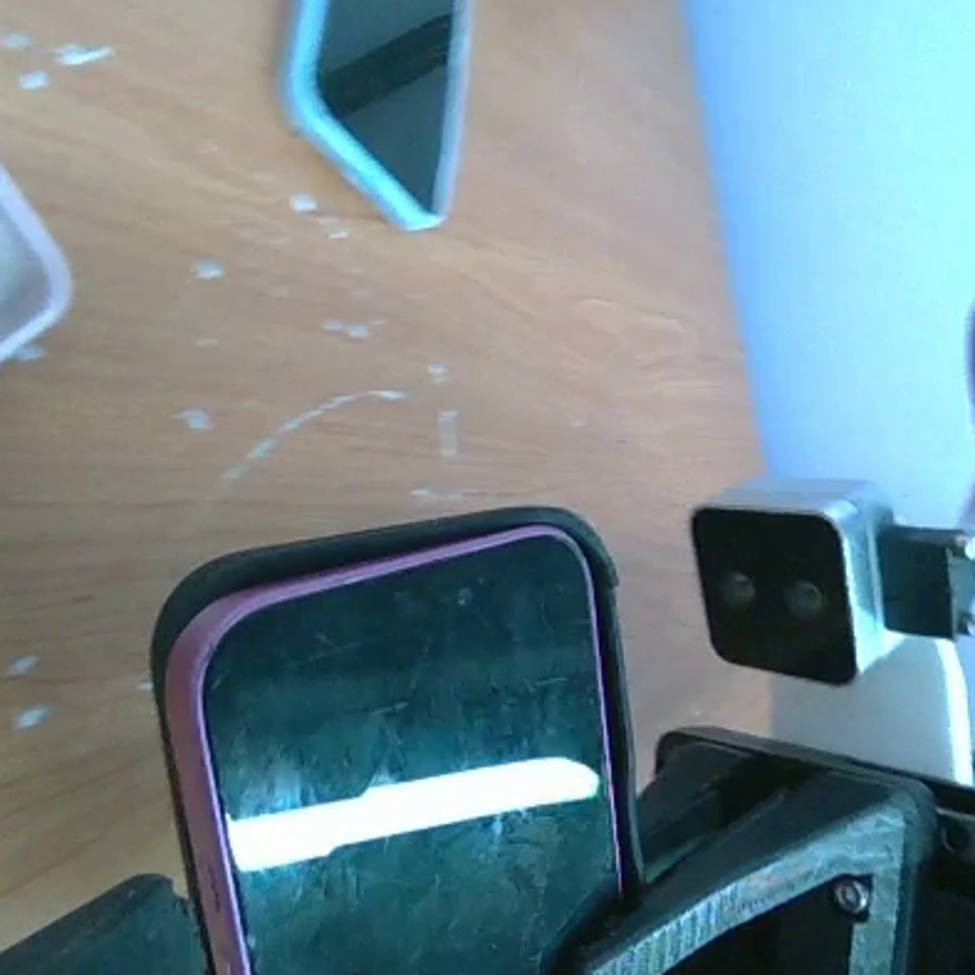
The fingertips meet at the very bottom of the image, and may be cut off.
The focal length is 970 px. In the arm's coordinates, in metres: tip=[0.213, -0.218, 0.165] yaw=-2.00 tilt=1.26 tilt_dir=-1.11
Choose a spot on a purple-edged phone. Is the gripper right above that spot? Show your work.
Purple-edged phone: at (392, 723)
Going straight down, the gripper lands at: (224, 941)
Offset right in the picture ≈ 0.012 m
Offset up in the picture ≈ 0.029 m
Picture right, in the arm's axes = (cos(yaw), sin(yaw)) = (cos(-2.00), sin(-2.00)) = (-0.416, -0.909)
Picture up, in the arm's axes = (-sin(yaw), cos(yaw)) = (0.909, -0.416)
Move = offset right × picture right + offset up × picture up = 0.012 × (-0.416, -0.909) + 0.029 × (0.909, -0.416) = (0.021, -0.023) m
Goal = tip + move = (0.213, -0.218) + (0.021, -0.023) = (0.234, -0.241) m
Distance to move = √(0.021² + (-0.023)²) = 0.031 m
Lined up (within 0.02 m)? 0.031 ≥ 0.02, so no
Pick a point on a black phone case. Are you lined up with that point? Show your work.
Black phone case: at (266, 565)
Going straight down, the gripper lands at: (224, 941)
Offset right in the picture ≈ -0.009 m (measured in the arm's xy plane; from this camera angle, the point appears right of the landing spot)
Offset up in the picture ≈ 0.044 m
Picture right, in the arm's axes = (cos(yaw), sin(yaw)) = (cos(-2.00), sin(-2.00)) = (-0.416, -0.909)
Picture up, in the arm's axes = (-sin(yaw), cos(yaw)) = (0.909, -0.416)
Move = offset right × picture right + offset up × picture up = -0.009 × (-0.416, -0.909) + 0.044 × (0.909, -0.416) = (0.044, -0.010) m
Goal = tip + move = (0.213, -0.218) + (0.044, -0.010) = (0.257, -0.228) m
Distance to move = √(0.044² + (-0.010)²) = 0.045 m
Lined up (within 0.02 m)? 0.045 ≥ 0.02, so no
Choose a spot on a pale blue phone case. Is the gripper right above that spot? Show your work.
Pale blue phone case: at (315, 120)
Going straight down, the gripper lands at: (224, 941)
Offset right in the picture ≈ 0.073 m
Offset up in the picture ≈ 0.254 m
Picture right, in the arm's axes = (cos(yaw), sin(yaw)) = (cos(-2.00), sin(-2.00)) = (-0.416, -0.909)
Picture up, in the arm's axes = (-sin(yaw), cos(yaw)) = (0.909, -0.416)
Move = offset right × picture right + offset up × picture up = 0.073 × (-0.416, -0.909) + 0.254 × (0.909, -0.416) = (0.201, -0.172) m
Goal = tip + move = (0.213, -0.218) + (0.201, -0.172) = (0.414, -0.390) m
Distance to move = √(0.201² + (-0.172)²) = 0.265 m
Lined up (within 0.02 m)? 0.265 ≥ 0.02, so no
